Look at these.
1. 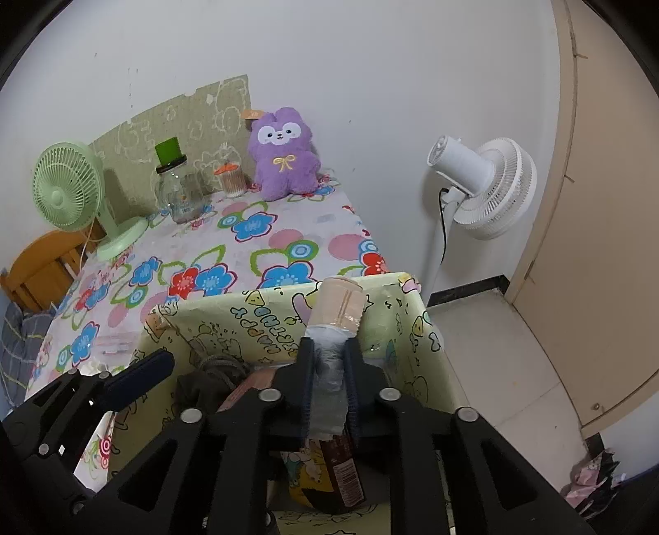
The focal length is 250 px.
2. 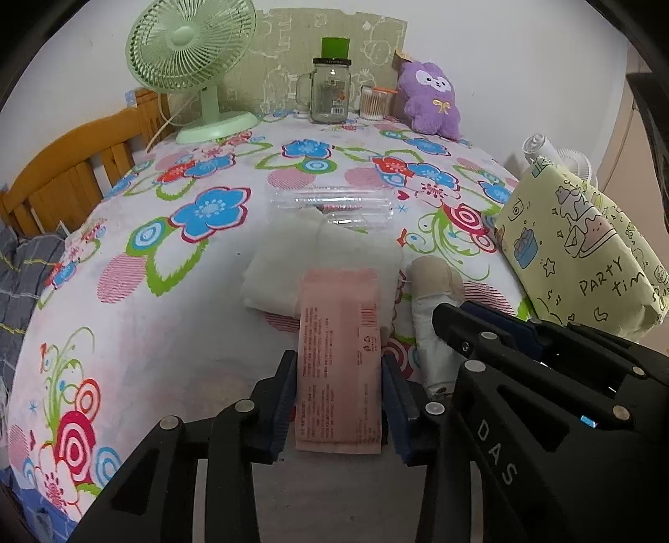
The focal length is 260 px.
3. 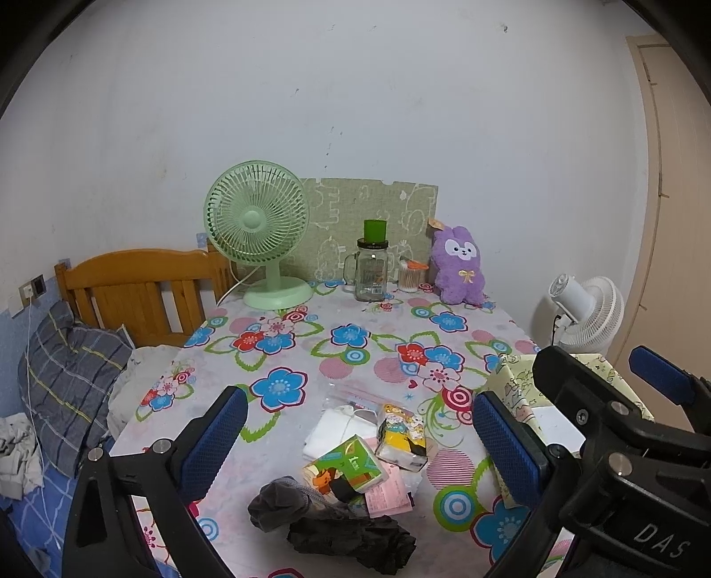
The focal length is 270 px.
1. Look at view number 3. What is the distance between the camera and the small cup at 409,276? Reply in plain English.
About 26.9 in from the camera.
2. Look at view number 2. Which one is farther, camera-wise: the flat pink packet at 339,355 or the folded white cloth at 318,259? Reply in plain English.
My answer is the folded white cloth.
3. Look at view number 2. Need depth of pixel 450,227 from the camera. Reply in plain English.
Roughly 8.7 in.
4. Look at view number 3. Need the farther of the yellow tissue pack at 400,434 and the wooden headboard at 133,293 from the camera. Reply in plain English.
The wooden headboard is the farther one.
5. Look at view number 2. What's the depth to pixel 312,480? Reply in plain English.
Somewhere near 3.7 in.
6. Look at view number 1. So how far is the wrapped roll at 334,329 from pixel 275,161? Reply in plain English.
Estimated: 16.9 in.
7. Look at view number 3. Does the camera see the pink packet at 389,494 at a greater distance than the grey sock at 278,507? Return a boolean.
true
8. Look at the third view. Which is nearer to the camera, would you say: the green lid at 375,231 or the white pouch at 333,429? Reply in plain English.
The white pouch is closest.
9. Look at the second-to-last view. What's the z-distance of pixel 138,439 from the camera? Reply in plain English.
Estimated at 3.6 in.
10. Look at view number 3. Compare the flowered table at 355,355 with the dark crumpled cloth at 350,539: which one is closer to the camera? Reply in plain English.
the dark crumpled cloth
